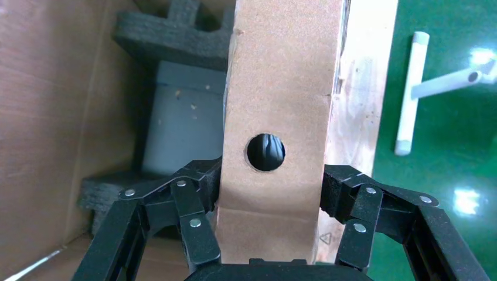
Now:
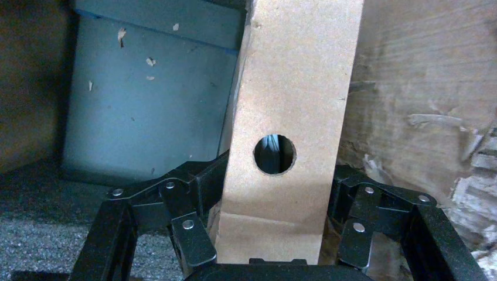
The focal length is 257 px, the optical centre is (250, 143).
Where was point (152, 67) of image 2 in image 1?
[194, 109]
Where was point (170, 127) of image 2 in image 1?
[204, 145]
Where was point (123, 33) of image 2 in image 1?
[179, 91]
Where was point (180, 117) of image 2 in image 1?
[210, 139]
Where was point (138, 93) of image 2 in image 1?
[186, 126]
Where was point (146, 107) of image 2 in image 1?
[191, 133]
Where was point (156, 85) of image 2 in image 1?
[197, 121]
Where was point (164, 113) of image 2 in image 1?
[201, 137]
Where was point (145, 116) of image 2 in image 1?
[190, 139]
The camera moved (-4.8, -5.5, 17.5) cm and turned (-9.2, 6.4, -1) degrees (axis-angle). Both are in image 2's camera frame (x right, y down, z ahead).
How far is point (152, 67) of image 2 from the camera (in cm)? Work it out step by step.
Same point in image 1: (194, 109)
Lens distortion: small
Without the rotation = (194, 109) rotated by (9.2, -6.4, 1) degrees = (161, 63)
Shift in x = 161 - 152 = 9 px, too small to triangulate
Depth by eye ~ 26.2 cm
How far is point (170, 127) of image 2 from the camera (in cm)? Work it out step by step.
Same point in image 1: (204, 145)
Lens distortion: small
Without the rotation = (204, 145) rotated by (9.2, -6.4, 1) degrees = (173, 102)
Shift in y = 102 - 127 = -25 px
Pixels from centre = 102 - 143 = -41 px
Depth = (focal length * move down - pixels from centre * move ahead) / shift = (257 * (-5.5) - (-41) * 17.5) / (-25) = (-1413.5 - (-717.5)) / (-25) = -696 / (-25) = 27.8 cm
